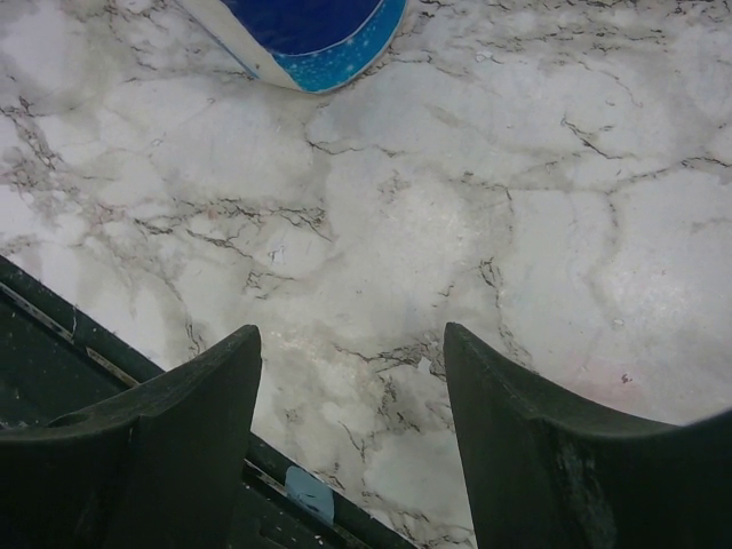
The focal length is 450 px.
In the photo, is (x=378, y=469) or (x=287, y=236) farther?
(x=287, y=236)

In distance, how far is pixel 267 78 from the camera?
0.768 feet

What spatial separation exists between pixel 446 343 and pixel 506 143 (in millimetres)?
106

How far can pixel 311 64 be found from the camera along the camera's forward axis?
0.677 ft

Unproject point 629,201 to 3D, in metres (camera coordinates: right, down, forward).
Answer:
(0.107, -0.031, 0.183)

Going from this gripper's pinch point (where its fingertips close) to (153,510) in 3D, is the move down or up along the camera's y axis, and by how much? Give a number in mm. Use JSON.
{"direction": "down", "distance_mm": 20}

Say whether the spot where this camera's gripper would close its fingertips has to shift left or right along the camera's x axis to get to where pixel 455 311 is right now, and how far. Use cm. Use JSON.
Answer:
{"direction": "right", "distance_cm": 4.5}

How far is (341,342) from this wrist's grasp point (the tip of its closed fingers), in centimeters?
7.0

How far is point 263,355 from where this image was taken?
9.09 inches

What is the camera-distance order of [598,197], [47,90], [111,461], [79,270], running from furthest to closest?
[47,90] → [79,270] → [598,197] → [111,461]

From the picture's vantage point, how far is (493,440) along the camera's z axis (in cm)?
9.2

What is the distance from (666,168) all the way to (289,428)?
0.667ft

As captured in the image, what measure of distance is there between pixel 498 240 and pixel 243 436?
0.435 ft

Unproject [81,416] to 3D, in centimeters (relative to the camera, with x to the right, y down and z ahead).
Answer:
(-5.1, 2.5, 7.9)

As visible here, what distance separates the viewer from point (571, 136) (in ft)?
0.634

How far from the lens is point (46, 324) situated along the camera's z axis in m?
0.288

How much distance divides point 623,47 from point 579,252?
90mm

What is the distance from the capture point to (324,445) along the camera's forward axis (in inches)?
8.46

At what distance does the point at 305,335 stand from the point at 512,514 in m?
0.155

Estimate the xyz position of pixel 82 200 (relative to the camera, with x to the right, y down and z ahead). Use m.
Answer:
(-0.184, -0.049, 0.285)

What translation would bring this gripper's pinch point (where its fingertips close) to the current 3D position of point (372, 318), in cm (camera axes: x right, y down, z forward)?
(0.8, 0.0, 6.5)

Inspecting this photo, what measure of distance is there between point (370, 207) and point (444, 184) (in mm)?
37

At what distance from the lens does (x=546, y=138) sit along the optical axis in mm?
197

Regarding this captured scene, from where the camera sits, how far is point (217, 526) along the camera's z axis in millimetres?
106

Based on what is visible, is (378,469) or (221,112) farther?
(221,112)

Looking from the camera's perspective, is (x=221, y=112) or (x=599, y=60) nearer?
(x=599, y=60)

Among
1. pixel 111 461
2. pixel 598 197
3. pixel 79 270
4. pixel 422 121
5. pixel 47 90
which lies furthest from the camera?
pixel 47 90
